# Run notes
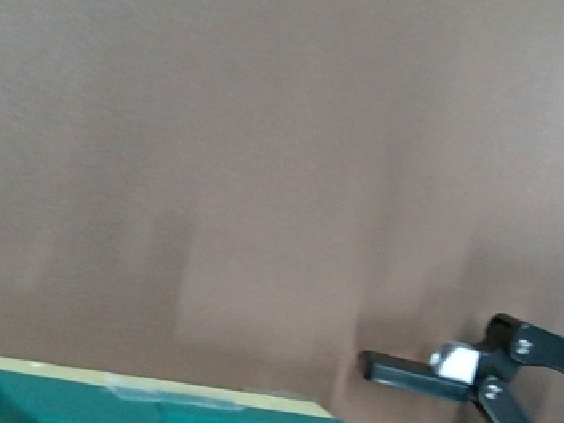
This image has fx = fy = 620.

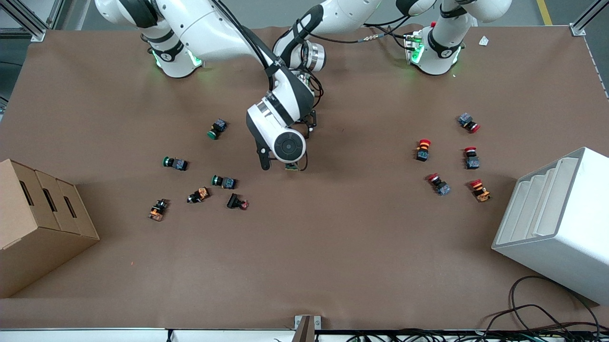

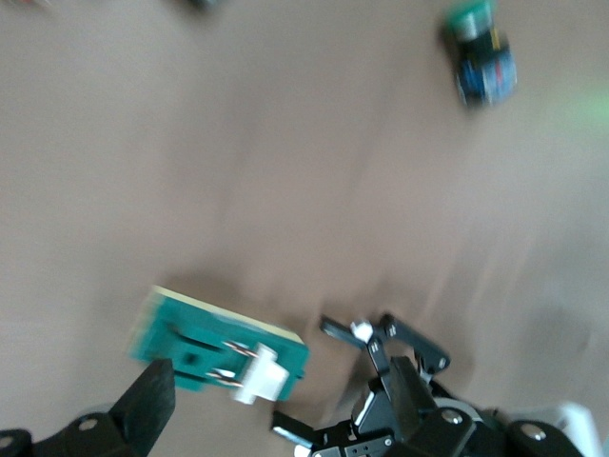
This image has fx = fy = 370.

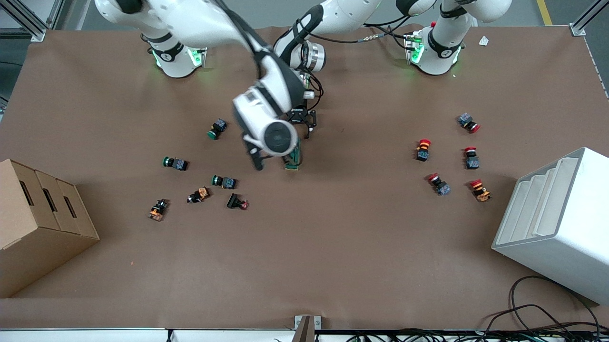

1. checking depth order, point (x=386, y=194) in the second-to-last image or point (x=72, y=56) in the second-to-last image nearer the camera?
point (x=72, y=56) in the second-to-last image
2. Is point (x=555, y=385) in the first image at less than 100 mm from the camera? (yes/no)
no
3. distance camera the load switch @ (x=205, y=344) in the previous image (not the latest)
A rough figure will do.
approximately 229 mm
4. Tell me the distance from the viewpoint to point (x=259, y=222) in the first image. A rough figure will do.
approximately 213 mm
